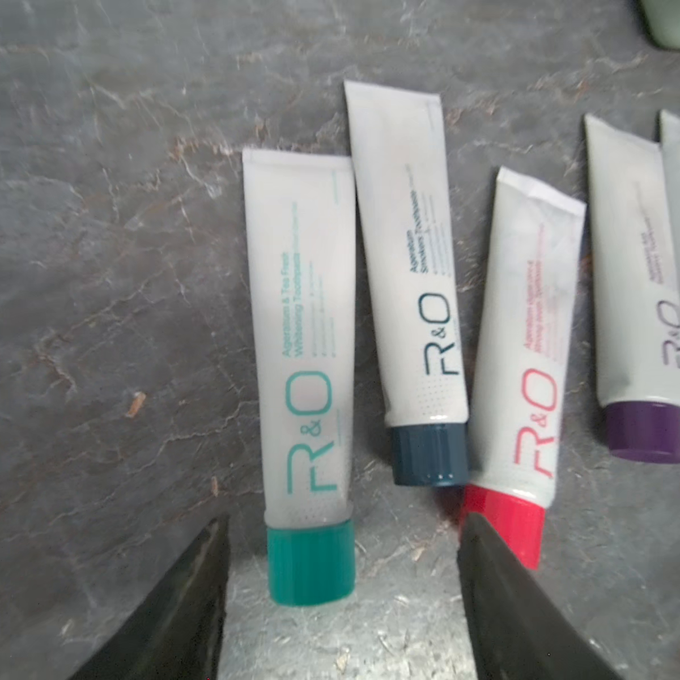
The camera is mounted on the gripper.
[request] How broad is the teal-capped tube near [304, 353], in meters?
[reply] 0.033 meters
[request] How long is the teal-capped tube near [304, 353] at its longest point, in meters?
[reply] 0.159 meters
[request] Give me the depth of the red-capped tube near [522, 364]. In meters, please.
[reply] 0.146 meters
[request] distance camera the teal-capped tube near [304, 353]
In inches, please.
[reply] 5.1 inches
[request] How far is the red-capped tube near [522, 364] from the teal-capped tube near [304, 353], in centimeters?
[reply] 8.4 centimeters
